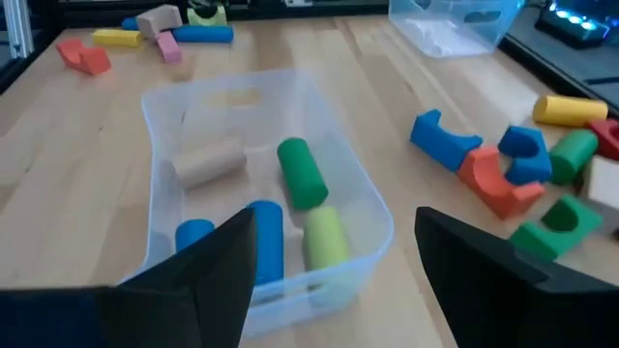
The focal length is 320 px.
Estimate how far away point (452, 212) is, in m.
0.276
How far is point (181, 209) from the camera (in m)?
0.271
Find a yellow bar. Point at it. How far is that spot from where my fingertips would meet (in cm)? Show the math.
Where the fingertips would meet: at (342, 228), depth ~ 10.9 cm
Yellow bar: at (106, 37), depth ~ 48.5 cm
Forward = object depth - fingertip depth = 48.5 - 10.9 = 37.6 cm
Right of the fingertips ~ -32.9 cm
Down from the fingertips ~ -23.1 cm
Total distance = sqrt(forward**2 + right**2 + down**2) = sqrt(37.6**2 + (-32.9)**2 + (-23.1)**2) = 55.0 cm
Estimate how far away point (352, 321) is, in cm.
21.1
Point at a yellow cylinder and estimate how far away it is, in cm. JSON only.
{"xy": [559, 110], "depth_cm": 35.1}
